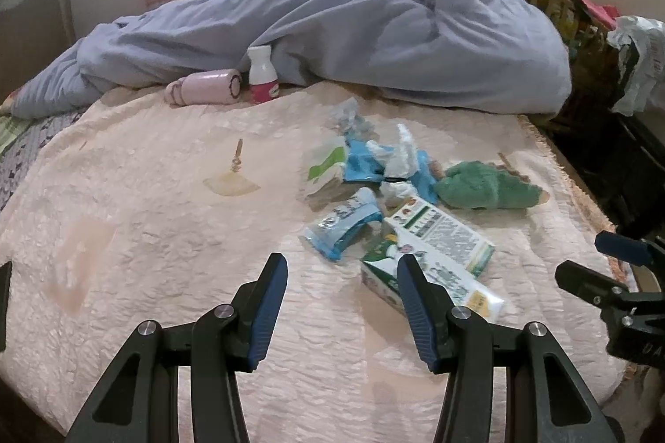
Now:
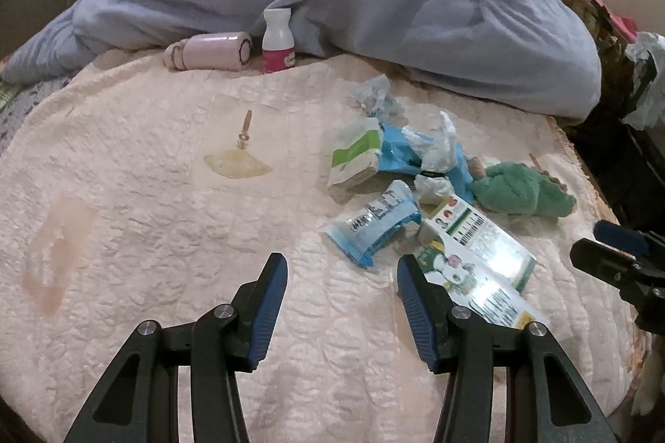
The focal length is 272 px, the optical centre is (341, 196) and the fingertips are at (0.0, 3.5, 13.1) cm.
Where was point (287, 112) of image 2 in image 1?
[273, 138]
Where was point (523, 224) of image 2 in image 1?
[489, 217]
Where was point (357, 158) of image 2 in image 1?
[326, 171]
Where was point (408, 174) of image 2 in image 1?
[374, 182]
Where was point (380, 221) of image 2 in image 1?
[344, 221]
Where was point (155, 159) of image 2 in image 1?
[162, 183]
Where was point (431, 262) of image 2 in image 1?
[385, 251]
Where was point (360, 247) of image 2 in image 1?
[329, 244]
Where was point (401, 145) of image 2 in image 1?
[367, 157]
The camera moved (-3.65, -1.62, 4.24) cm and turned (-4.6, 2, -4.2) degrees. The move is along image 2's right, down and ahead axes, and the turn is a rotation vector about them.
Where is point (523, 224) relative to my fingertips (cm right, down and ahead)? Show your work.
In image 1: (489, 217)
Lens distortion: too large to triangulate
Estimated depth ≈ 24.1 cm
Right of the camera ≈ 19.3 cm
Down from the camera ≈ 2.9 cm
Offset = (right, down, depth) − fingertips = (19.3, 2.9, 24.1) − (0.0, 3.5, 13.1) = (19.3, -0.6, 11.0) cm
Would the fingertips close on that exact spot? no
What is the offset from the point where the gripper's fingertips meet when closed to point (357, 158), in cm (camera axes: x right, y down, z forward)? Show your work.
In image 1: (326, 171)
Lens distortion: small
Without the rotation = (326, 171) rotated by (4.6, -2, 4.2) degrees = (319, 147)
Shift in x = 319 − 357 = -38 px
Pixels from centre = 319 − 341 = -22 px
Depth = (focal length × move right − pixels from centre × move ahead) / shift = (272 × (-3.65) − (-22) × 4.24) / (-38) = (-992.8 − (-93.28)) / (-38) = -899.52 / (-38) = 23.7 cm
Right of the camera = (x − centre x) × depth / focal length = (357 − 341) × 23.7 / 272 = 1.4 cm
Down from the camera = (y − centre y) × depth / focal length = (158 − 196) × 23.7 / 272 = -3.3 cm
Offset = (right, down, depth) − fingertips = (1.4, -3.3, 23.7) − (0.0, 3.5, 13.1) = (1.4, -6.8, 10.6) cm
Would the fingertips close on that exact spot? no
